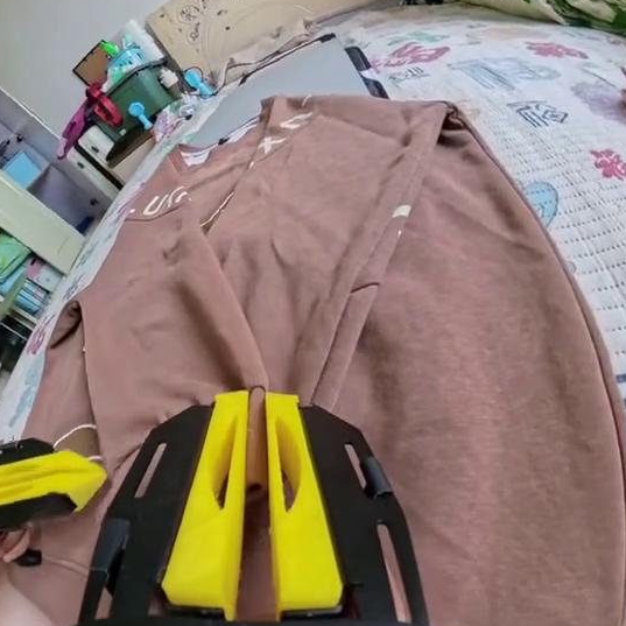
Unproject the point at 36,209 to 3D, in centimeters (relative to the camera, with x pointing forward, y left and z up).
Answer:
(243.0, 254.2, 121.2)

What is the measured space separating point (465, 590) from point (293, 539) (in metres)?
0.12

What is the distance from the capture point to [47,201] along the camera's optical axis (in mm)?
2757

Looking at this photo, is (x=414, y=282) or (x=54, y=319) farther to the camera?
(x=54, y=319)

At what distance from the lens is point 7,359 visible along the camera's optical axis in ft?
7.05

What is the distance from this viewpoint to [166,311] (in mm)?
342

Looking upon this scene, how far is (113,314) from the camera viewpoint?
16.51 inches

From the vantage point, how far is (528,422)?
15.6cm

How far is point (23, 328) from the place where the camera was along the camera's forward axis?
210.2cm

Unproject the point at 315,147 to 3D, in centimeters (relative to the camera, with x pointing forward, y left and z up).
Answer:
(43.4, -1.0, 22.6)

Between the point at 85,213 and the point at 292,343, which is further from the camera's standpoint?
the point at 85,213

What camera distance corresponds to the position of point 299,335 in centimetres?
23.5

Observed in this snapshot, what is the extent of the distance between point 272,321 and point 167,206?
44.7 centimetres

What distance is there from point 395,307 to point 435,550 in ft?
0.49

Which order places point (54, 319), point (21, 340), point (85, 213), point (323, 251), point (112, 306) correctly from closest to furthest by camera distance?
point (323, 251)
point (112, 306)
point (54, 319)
point (21, 340)
point (85, 213)

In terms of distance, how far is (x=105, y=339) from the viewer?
38.3cm

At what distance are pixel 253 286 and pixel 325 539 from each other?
0.26 metres

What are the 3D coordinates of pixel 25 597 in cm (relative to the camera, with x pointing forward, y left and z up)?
(18.1, 34.3, -32.3)

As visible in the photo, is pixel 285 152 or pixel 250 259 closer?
pixel 250 259

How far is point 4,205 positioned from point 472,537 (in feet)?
11.86

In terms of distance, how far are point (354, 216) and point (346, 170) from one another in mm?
93

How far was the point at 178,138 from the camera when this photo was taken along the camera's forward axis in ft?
4.18

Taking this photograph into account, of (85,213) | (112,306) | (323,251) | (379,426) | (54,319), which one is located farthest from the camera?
(85,213)
